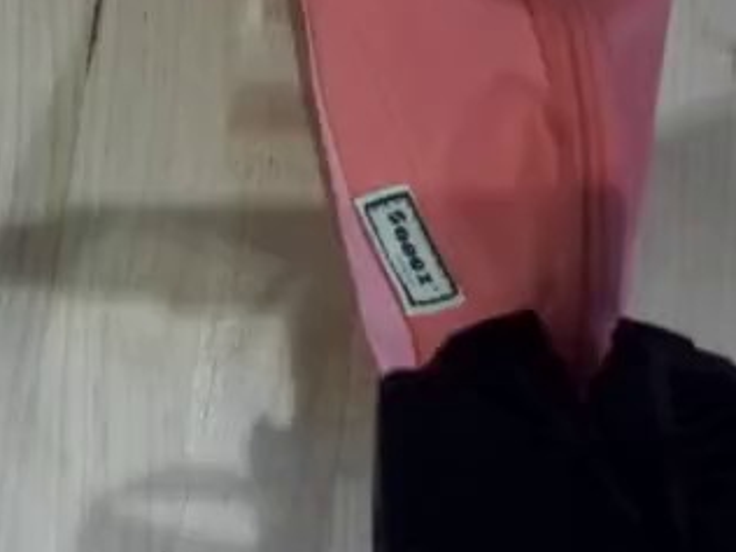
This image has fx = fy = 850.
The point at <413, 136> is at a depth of 8.1in.
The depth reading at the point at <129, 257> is 10.3in.
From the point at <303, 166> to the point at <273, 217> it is 0.8in.
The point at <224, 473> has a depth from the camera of 10.3in.
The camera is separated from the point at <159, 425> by 10.2in.
